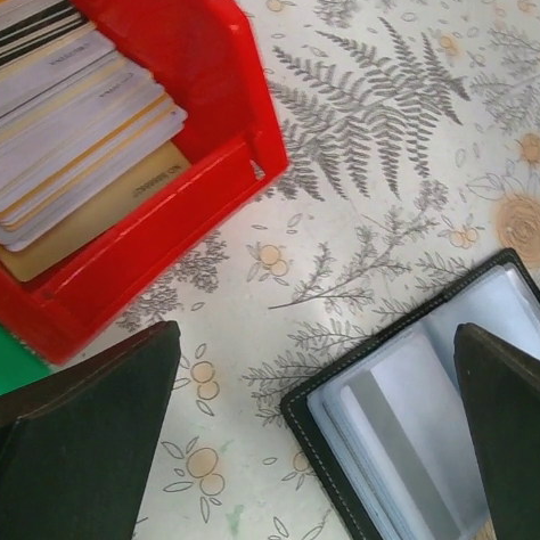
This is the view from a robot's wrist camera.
the card holder at [357, 442] left-right relation to gripper = right
